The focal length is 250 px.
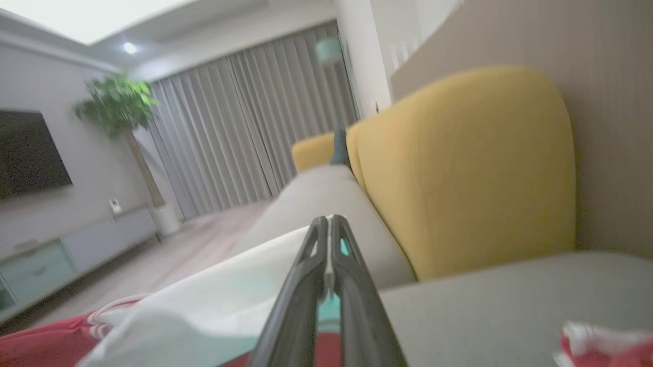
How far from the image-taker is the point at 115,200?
107.54 inches

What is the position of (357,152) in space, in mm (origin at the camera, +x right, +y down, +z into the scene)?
(186, -320, 1553)

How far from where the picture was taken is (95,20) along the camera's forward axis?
2391 millimetres

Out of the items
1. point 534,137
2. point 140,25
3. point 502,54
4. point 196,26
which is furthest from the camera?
point 196,26

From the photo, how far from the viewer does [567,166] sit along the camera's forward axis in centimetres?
43.7

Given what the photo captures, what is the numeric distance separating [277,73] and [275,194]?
5.602ft

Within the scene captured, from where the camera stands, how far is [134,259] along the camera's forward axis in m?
2.507

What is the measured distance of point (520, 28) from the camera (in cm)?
51.1

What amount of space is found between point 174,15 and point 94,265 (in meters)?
2.732

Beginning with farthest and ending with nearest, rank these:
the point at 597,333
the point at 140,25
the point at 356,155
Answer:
the point at 140,25, the point at 356,155, the point at 597,333

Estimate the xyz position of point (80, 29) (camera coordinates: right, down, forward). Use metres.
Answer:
(-2.549, -1.811, 2.433)

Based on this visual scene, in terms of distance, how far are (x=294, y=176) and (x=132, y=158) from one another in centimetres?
211.4

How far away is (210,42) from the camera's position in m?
3.303

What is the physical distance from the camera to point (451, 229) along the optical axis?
472mm

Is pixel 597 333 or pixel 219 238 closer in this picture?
pixel 597 333

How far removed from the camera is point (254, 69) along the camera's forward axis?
3425 mm

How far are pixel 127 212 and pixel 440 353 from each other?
10.310ft

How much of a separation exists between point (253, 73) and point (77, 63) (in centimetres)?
196.2

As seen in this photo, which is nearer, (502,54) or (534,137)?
(534,137)

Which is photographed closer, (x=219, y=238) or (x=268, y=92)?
(x=219, y=238)

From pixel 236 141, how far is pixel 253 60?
111.8 cm

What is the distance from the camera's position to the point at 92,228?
2138 mm

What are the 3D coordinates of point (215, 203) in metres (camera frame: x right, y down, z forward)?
(-1.723, -0.012, 3.881)
